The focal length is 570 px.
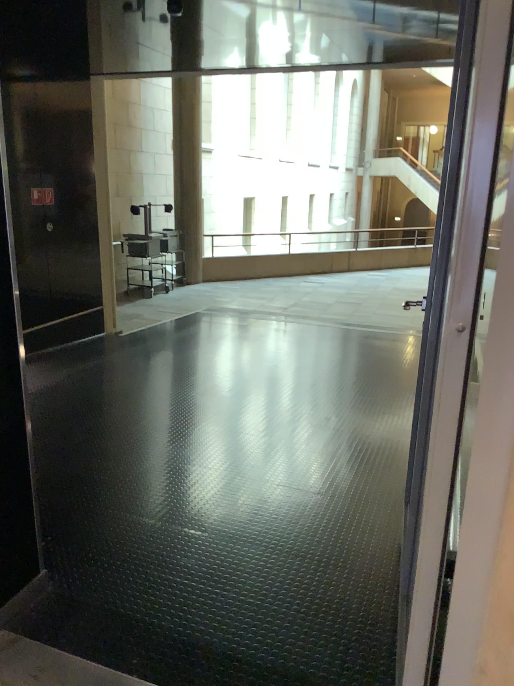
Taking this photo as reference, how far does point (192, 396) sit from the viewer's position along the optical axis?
452cm

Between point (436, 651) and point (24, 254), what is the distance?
169cm

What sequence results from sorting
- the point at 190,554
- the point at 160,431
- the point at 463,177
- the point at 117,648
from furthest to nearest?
the point at 160,431 → the point at 190,554 → the point at 117,648 → the point at 463,177

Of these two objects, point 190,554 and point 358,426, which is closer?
point 190,554

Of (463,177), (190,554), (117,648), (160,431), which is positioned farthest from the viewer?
(160,431)

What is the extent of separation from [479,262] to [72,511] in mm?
2314

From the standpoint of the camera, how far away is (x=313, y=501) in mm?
3008

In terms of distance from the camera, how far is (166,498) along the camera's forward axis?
295 cm

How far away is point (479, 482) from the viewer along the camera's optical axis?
1.11 m

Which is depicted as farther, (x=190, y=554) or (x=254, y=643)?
(x=190, y=554)

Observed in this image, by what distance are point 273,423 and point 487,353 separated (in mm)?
3059

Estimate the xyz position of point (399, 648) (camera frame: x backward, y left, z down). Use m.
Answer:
(-1.48, -0.37, 0.80)

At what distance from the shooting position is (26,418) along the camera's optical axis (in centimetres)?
202

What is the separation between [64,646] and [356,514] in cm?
149

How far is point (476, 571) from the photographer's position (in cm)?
115

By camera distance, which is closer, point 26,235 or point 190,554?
point 26,235

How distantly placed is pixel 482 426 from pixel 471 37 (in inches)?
43.9

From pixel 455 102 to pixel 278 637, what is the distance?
6.08 feet

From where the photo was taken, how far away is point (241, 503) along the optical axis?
2.94 m

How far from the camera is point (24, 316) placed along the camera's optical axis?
1.95 metres

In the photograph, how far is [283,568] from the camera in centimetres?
241

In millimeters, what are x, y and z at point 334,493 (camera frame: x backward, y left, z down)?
(-3096, -417, 827)

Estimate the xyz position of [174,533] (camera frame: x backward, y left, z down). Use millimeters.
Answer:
(-2629, 389, 888)
